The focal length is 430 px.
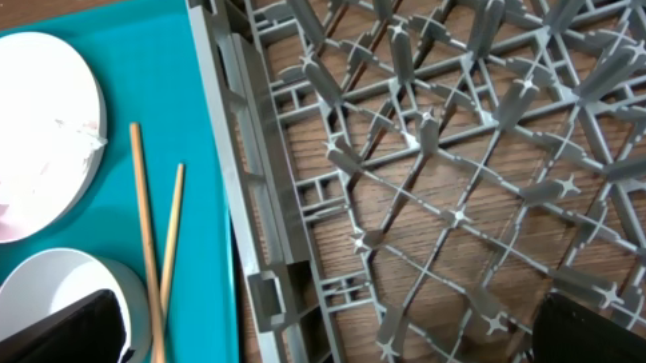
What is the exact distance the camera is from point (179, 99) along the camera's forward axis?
0.362m

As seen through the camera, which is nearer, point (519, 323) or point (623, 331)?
point (623, 331)

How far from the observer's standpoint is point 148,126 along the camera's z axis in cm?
36.6

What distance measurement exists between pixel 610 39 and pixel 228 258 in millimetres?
296

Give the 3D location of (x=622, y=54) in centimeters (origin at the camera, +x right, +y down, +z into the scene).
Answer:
(14.8, -6.3, 20.7)

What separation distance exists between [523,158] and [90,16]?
0.379 meters

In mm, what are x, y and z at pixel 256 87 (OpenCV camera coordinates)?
(-46, -66, 300)

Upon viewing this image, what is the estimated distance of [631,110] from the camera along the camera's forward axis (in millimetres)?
251

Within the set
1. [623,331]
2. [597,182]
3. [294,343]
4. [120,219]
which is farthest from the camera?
[120,219]

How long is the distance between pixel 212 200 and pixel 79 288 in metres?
0.129

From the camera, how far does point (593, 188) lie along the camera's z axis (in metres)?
0.274

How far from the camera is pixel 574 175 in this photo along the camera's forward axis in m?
0.278

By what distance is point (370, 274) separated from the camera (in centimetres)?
30.4

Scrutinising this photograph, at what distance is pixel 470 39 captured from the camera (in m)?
0.279

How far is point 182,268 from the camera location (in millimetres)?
344

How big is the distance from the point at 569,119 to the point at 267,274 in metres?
0.214

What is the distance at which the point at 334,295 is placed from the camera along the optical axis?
311 millimetres

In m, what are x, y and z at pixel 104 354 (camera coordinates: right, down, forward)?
(-0.045, 0.035, 0.091)

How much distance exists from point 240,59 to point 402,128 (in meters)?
0.121

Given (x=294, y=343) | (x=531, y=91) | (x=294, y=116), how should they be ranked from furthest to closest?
(x=294, y=116)
(x=294, y=343)
(x=531, y=91)

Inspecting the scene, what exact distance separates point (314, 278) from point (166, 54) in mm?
229

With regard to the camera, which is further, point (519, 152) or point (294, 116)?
point (294, 116)
